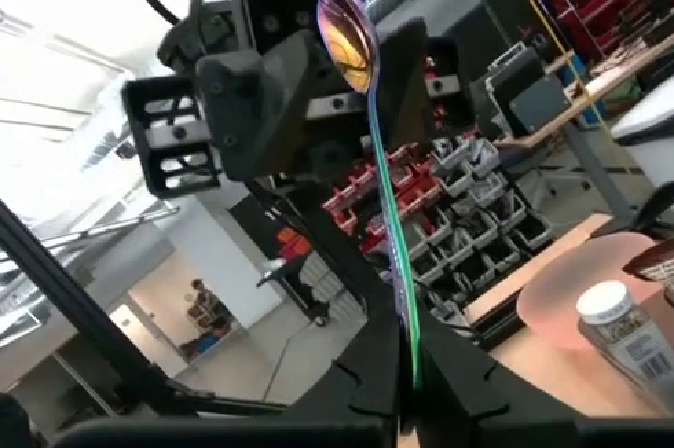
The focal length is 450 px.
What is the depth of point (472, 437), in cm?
6.0
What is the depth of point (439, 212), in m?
2.29
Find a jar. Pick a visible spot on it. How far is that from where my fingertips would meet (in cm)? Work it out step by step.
Where the fingertips would meet: pixel (399, 326), depth ≈ 10.9 cm
Jar: pixel (621, 330), depth ≈ 38.3 cm
Ahead = object depth - fingertip depth = 38.3 - 10.9 = 27.4 cm
Right of the fingertips ≈ 21.9 cm
Down from the fingertips ≈ 5.0 cm
Distance = sqrt(ahead^2 + right^2 + down^2) = sqrt(27.4^2 + 21.9^2 + 5.0^2) = 35.4 cm
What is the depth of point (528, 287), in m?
0.59
